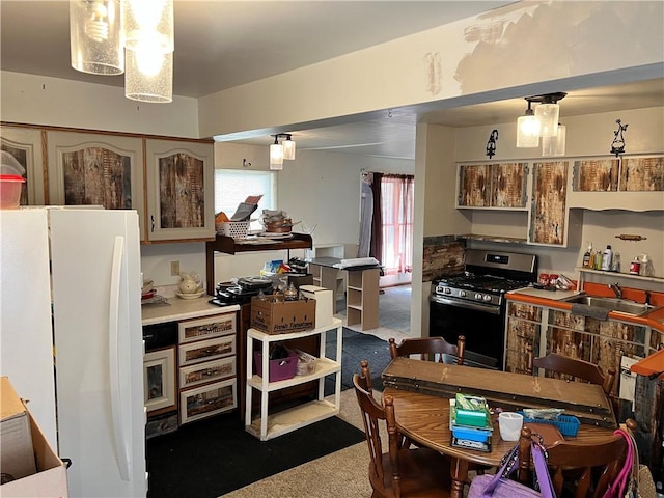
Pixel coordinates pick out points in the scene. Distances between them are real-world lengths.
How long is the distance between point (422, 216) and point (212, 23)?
119 inches

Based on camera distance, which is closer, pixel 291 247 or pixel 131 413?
pixel 131 413

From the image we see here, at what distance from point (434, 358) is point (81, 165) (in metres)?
2.70

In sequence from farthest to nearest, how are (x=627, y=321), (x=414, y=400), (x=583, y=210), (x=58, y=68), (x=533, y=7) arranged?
(x=583, y=210) → (x=627, y=321) → (x=58, y=68) → (x=414, y=400) → (x=533, y=7)

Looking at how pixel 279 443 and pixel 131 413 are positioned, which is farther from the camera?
pixel 279 443

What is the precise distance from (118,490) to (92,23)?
2.09 m

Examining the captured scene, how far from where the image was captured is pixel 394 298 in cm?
807

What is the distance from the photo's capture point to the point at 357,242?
8.30 m

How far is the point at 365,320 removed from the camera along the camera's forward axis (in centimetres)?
616

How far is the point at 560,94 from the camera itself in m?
2.84

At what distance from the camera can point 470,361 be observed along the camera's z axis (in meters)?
4.59

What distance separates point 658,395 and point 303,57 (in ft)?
8.19

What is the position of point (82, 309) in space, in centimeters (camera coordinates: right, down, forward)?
(-112, 27, 218)

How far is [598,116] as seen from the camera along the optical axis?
12.8 ft

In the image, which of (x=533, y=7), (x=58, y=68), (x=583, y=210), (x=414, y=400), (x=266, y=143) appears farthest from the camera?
(x=266, y=143)

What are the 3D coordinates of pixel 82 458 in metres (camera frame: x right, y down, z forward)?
(-1.14, 0.95, 2.21)

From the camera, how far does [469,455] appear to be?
176 cm

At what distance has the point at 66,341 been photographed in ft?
7.02

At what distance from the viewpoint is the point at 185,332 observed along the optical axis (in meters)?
3.30

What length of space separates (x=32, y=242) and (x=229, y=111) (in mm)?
1781

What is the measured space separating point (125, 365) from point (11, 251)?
2.37 ft

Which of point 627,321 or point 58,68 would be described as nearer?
point 58,68

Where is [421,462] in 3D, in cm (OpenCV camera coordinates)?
(42, 99, 225)
